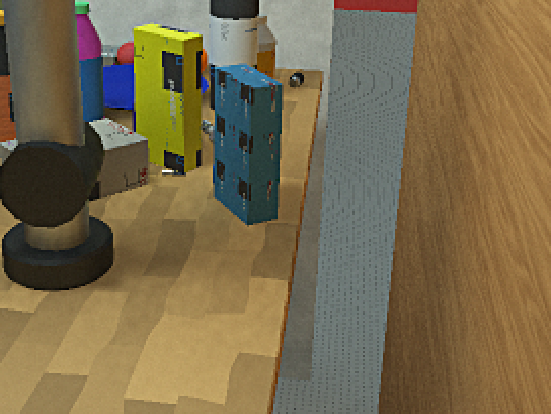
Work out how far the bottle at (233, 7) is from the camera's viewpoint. 125.9 cm
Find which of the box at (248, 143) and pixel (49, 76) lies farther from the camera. The box at (248, 143)
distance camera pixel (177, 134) 109.4 cm
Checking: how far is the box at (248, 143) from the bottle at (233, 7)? 39.2 cm
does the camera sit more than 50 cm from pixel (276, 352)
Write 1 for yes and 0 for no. 1
